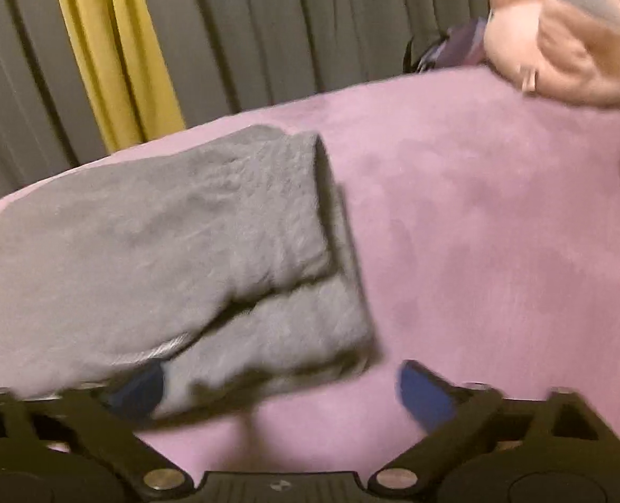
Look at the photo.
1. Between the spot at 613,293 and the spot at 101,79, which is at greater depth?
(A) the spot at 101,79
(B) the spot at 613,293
(A)
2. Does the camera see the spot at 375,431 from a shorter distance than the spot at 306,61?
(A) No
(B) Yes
(B)
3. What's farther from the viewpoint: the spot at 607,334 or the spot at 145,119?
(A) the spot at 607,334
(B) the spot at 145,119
(B)
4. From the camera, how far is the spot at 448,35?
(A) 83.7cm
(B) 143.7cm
(A)
